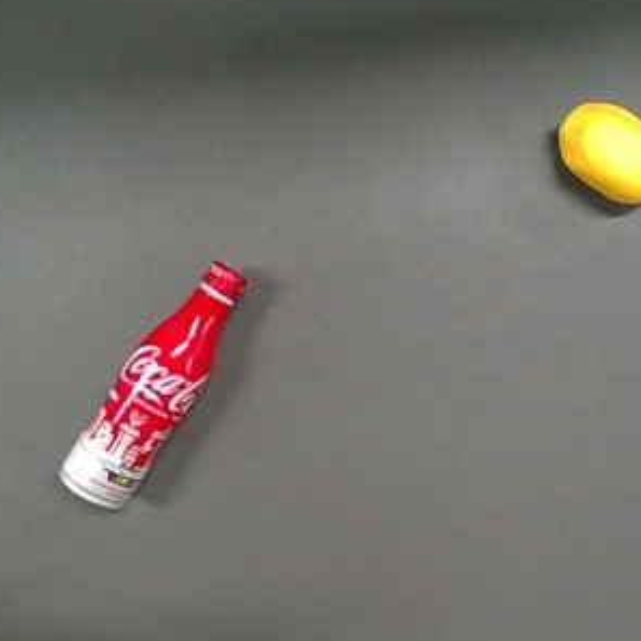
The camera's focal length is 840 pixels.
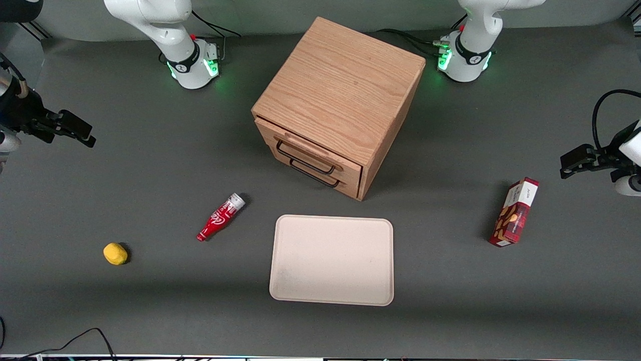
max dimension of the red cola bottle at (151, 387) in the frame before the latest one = 20 cm.
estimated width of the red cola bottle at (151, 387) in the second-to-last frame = 5 cm.
